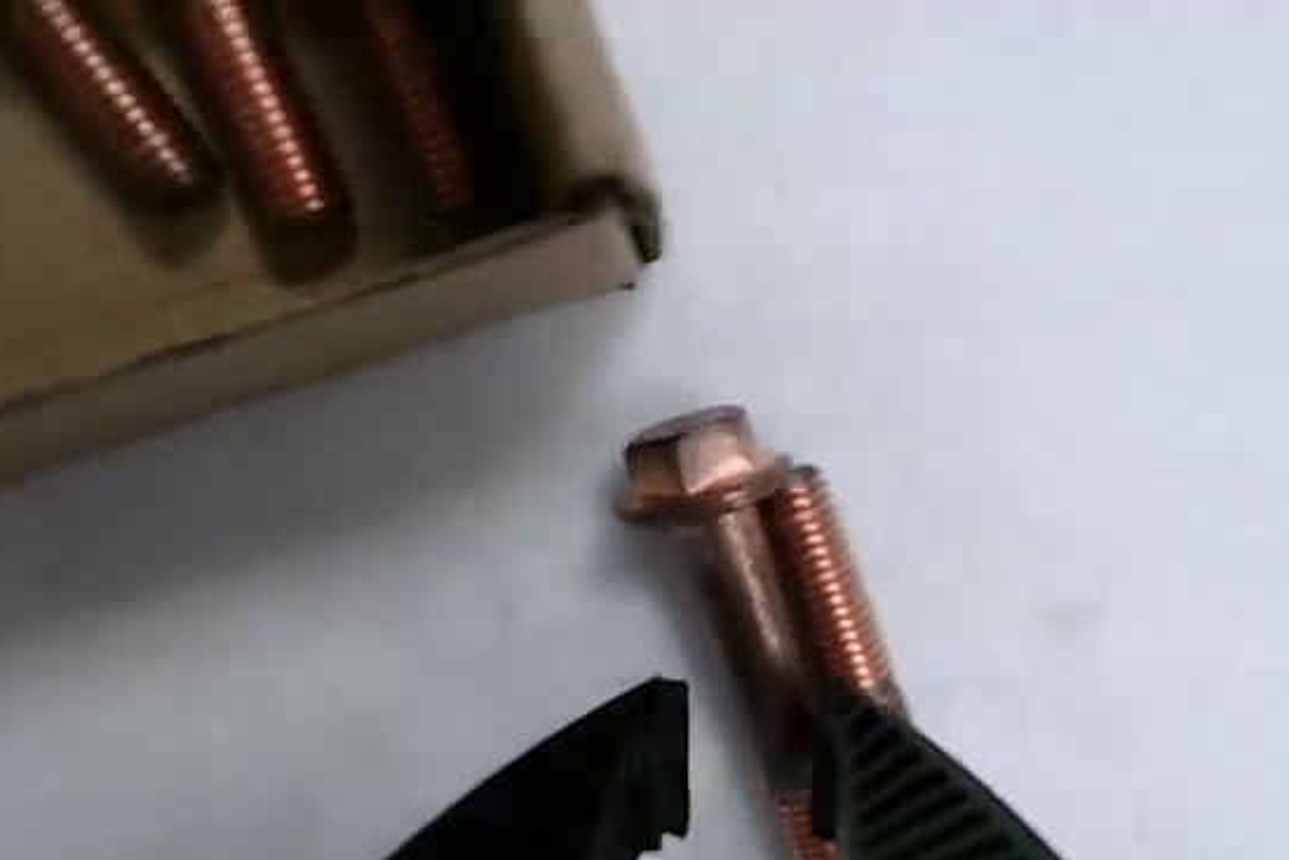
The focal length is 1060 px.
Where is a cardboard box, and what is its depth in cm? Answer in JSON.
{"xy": [130, 323], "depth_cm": 12.8}
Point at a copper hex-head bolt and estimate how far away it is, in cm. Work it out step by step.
Location: (238, 69)
Edge pixels: (217, 131), (307, 96)
Size in pixels = √((307 - 217)² + (131 - 96)²) = 97 px
Physical size ≈ 1.1 cm
Distance = focal length × physical size / size in pixels = 1060 × 1.1 / 97 = 12.0 cm
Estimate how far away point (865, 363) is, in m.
0.14
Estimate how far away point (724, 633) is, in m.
0.13
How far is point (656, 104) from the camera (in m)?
0.13
